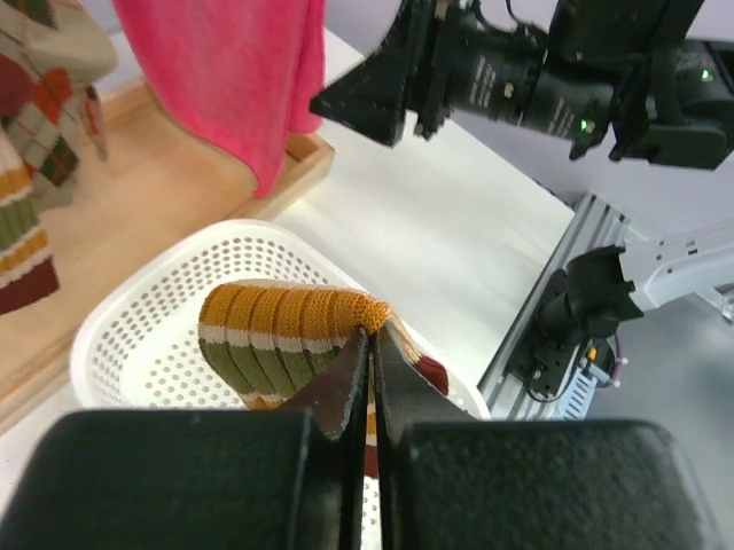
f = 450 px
[request] distance from camera to the point at (343, 421)? Use a full sentence.
[reply] The distance from the camera to the point at (343, 421) is 7.5 cm.
[request] Can you see whether the point at (56, 285) or the point at (705, 119) is farther from the camera? Use a full sentence.
[reply] In this photo, of the point at (56, 285) and the point at (705, 119), the more distant one is the point at (56, 285).
[request] distance from the point at (343, 421) to the point at (491, 389)? Use a full sentence.
[reply] The actual distance between the point at (343, 421) and the point at (491, 389) is close to 50.3 cm.
[request] At what distance from the camera does the point at (259, 207) appear? Use a full sentence.
[reply] Measured from the camera, the point at (259, 207) is 51.5 cm away.
